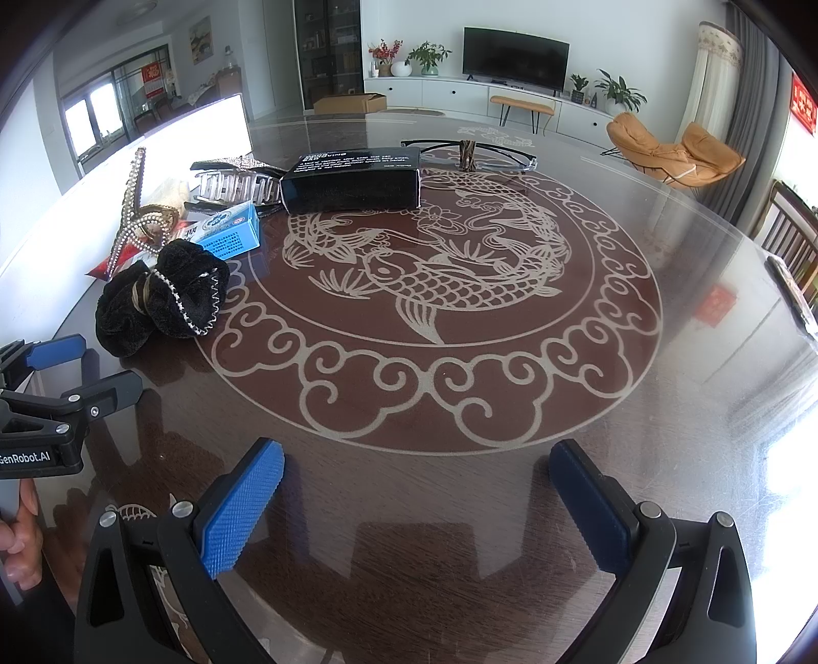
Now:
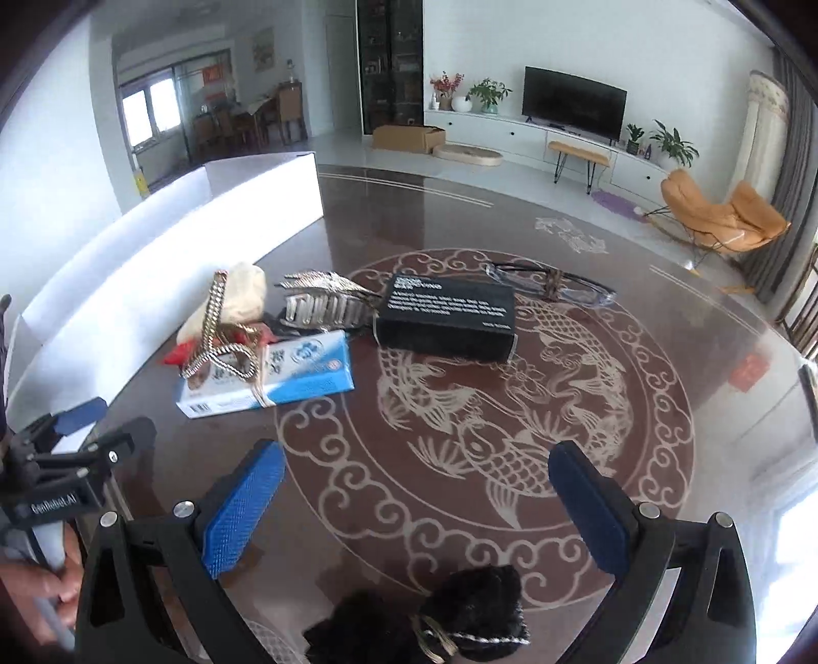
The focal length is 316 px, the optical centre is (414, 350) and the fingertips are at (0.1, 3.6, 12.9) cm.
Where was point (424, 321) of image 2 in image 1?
[325, 172]
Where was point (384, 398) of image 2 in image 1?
[288, 248]
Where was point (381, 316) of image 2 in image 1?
[285, 178]
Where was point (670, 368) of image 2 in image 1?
[610, 219]
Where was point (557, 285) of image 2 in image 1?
[472, 153]
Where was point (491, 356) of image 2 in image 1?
[400, 203]
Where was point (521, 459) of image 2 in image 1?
[437, 277]
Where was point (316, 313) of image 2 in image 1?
[227, 190]
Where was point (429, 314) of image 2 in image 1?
[331, 168]
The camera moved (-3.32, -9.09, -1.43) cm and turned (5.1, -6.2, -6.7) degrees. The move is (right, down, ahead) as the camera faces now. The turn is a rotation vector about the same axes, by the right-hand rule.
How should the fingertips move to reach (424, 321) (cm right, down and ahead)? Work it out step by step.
In image 1: (325, 172)
Lens distortion: too large to triangulate
Depth by eye ≈ 21.8 cm
Right of the camera = (x - centre x) · depth / focal length = (424 - 414) · 21.8 / 316 = 0.7 cm
Down from the camera = (y - centre y) · depth / focal length = (321 - 350) · 21.8 / 316 = -2.0 cm
Offset = (right, down, depth) - fingertips = (0.7, -2.0, 21.8) - (0.1, 3.6, 12.9) = (0.6, -5.6, 8.9) cm
If I closed now, would that point be between the fingertips? no
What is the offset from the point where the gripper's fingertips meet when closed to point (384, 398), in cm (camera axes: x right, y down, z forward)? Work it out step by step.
In image 1: (288, 248)
Lens distortion: too large to triangulate
Depth by eye ≈ 21.6 cm
Right of the camera = (x - centre x) · depth / focal length = (384 - 414) · 21.6 / 316 = -2.1 cm
Down from the camera = (y - centre y) · depth / focal length = (398 - 350) · 21.6 / 316 = 3.3 cm
Offset = (right, down, depth) - fingertips = (-2.1, 3.3, 21.6) - (0.1, 3.6, 12.9) = (-2.2, -0.3, 8.7) cm
If I closed now, would that point be between the fingertips? no
